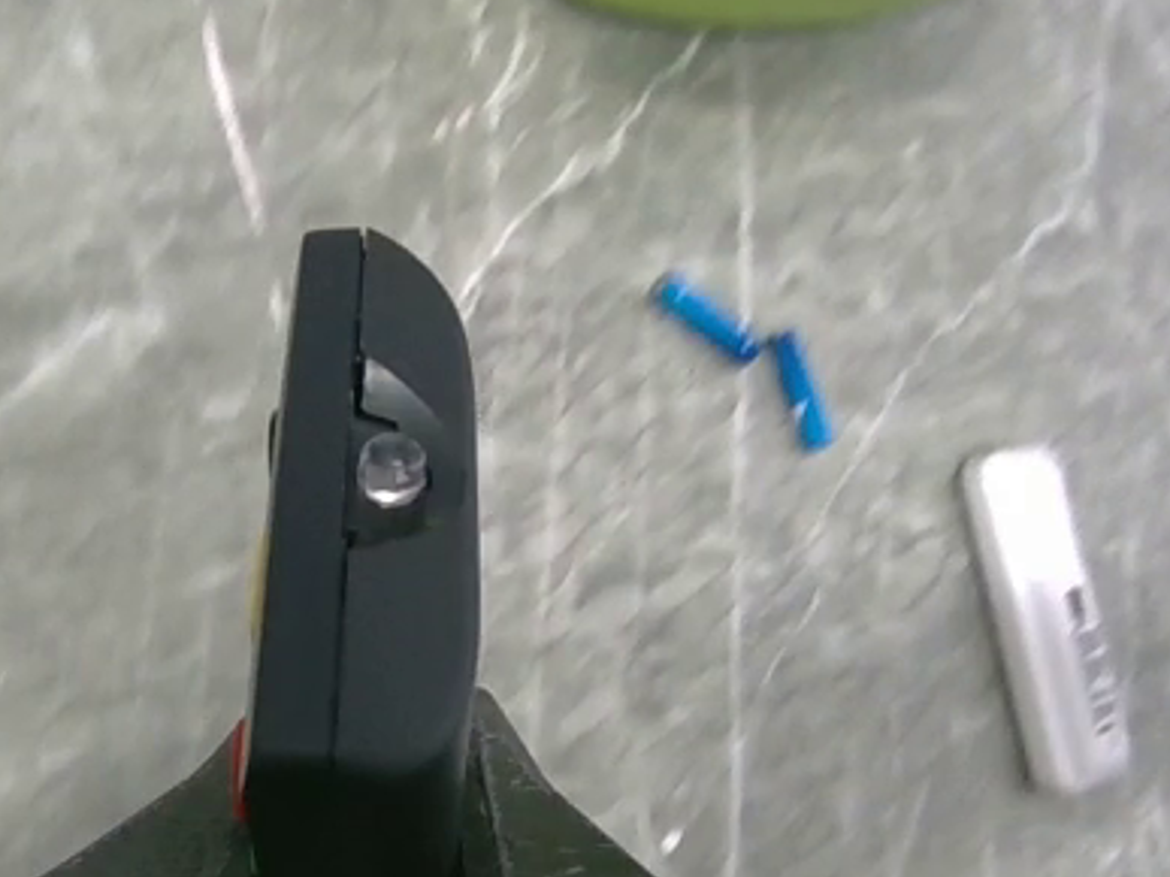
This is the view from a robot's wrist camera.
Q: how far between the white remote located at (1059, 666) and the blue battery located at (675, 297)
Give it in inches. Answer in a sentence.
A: The direct distance between the white remote located at (1059, 666) and the blue battery located at (675, 297) works out to 8.1 in.
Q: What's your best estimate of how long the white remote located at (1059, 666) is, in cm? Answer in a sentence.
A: End to end, the white remote located at (1059, 666) spans about 13.0 cm.
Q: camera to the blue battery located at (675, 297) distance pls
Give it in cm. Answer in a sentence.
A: The range from the camera to the blue battery located at (675, 297) is 39.0 cm.
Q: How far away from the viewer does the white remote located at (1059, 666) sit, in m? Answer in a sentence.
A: Relative to the camera, the white remote located at (1059, 666) sits at a depth of 0.440 m.
